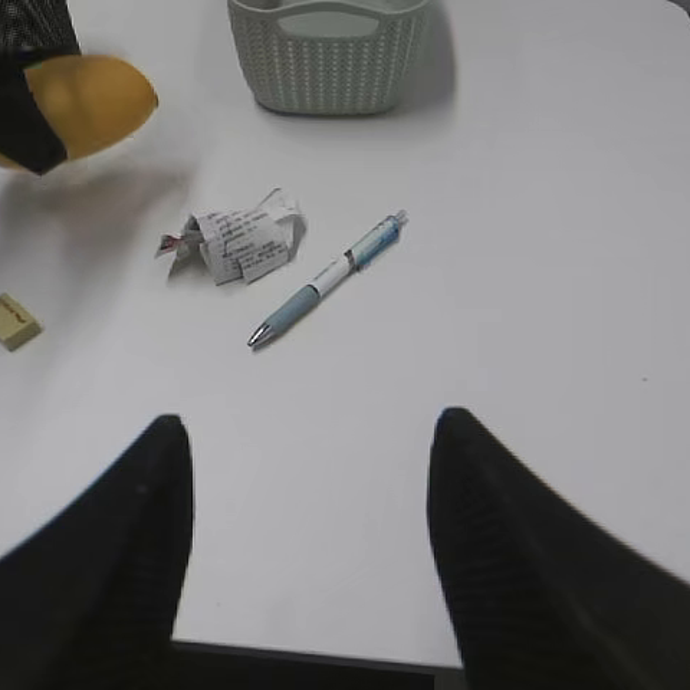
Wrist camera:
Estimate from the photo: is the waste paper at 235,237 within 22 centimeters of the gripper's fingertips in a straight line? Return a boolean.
False
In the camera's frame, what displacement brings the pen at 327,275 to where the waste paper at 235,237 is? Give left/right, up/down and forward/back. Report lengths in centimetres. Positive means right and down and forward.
(-5.4, -2.1, -1.0)
